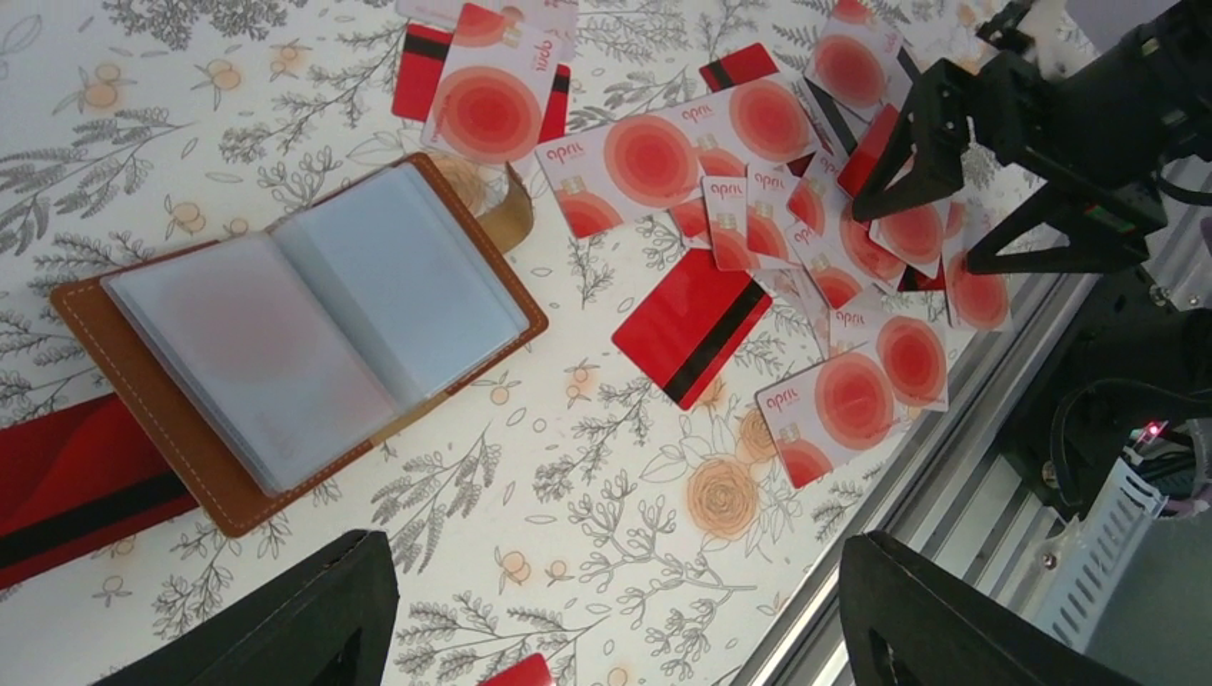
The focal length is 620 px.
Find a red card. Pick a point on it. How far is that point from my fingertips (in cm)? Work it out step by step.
Where the fingertips would meet: pixel (620, 565), depth ~ 9.5 cm
Red card: pixel (679, 336), depth ~ 31.9 cm
Forward = object depth - fingertip depth = 31.9 - 9.5 = 22.4 cm
Right of the fingertips ~ 3.5 cm
Down from the fingertips ~ -3.7 cm
Straight-line distance = sqrt(forward**2 + right**2 + down**2) = sqrt(22.4**2 + 3.5**2 + (-3.7)**2) = 23.0 cm
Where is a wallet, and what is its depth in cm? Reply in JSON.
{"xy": [179, 425], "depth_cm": 20.8}
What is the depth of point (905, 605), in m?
0.073
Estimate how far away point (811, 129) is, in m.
0.375
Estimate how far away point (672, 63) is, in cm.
35.7
